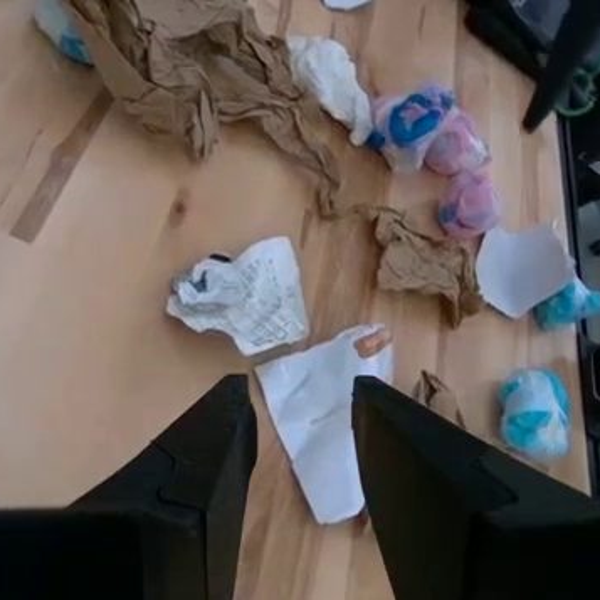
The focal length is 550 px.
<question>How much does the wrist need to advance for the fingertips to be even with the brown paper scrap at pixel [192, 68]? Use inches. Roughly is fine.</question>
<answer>About 7 inches.</answer>
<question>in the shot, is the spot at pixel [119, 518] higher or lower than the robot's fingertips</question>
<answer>In the shot, the spot at pixel [119, 518] appears lower than the robot's fingertips.</answer>
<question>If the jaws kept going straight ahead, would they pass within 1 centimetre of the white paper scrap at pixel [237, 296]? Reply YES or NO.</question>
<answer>NO.</answer>
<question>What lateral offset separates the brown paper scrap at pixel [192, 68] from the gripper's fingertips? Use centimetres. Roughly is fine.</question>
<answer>4 centimetres left.</answer>
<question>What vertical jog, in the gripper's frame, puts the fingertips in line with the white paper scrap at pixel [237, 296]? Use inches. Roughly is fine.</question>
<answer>1 inch down.</answer>
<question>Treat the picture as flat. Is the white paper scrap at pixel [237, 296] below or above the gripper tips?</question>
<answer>The white paper scrap at pixel [237, 296] appears above the gripper tips in the picture.</answer>
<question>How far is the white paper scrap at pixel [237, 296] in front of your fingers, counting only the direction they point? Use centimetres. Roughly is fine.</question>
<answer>About 14 centimetres.</answer>
